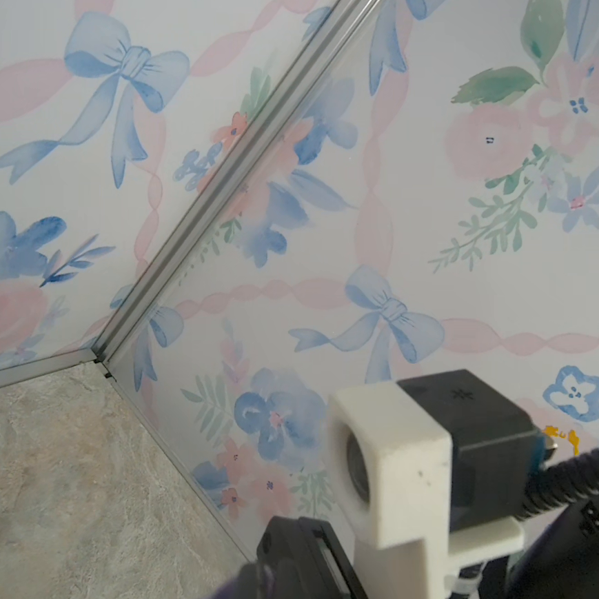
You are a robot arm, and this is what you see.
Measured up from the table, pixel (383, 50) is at 57.0 cm.
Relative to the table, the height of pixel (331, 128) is 46.6 cm.
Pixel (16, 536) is 0.0 cm above the table.
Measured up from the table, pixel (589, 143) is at 63.7 cm.
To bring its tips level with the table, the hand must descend 38.8 cm.
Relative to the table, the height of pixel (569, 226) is 56.7 cm.
